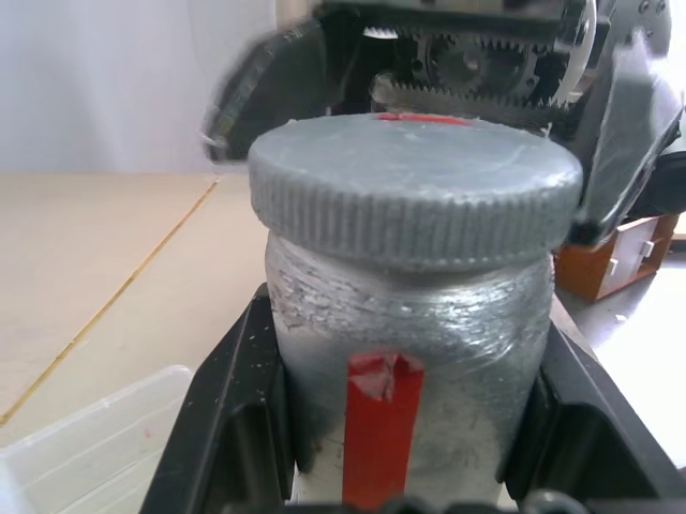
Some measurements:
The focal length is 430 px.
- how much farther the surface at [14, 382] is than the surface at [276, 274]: 8.7 inches
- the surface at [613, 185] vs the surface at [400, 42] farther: the surface at [400, 42]
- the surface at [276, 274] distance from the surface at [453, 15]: 3.4 inches
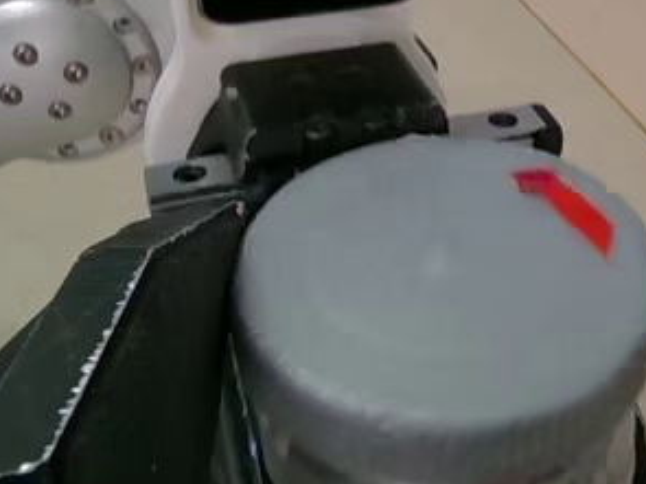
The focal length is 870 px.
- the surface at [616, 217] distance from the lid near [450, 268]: 0.9 inches
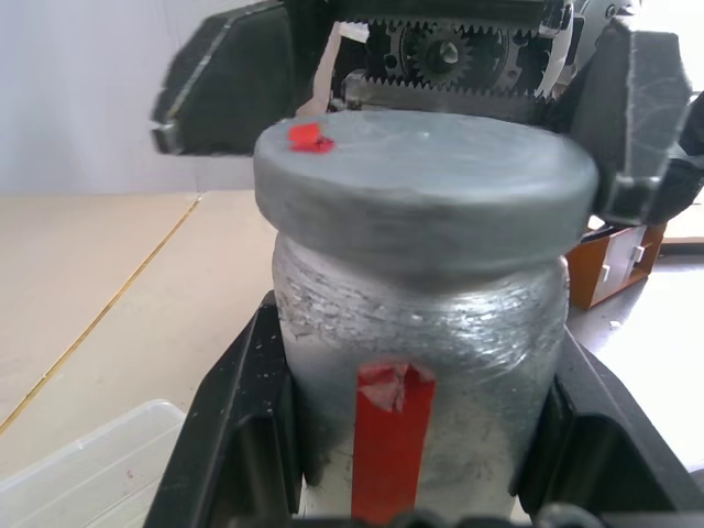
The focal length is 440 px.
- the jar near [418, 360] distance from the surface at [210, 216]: 20.9 inches
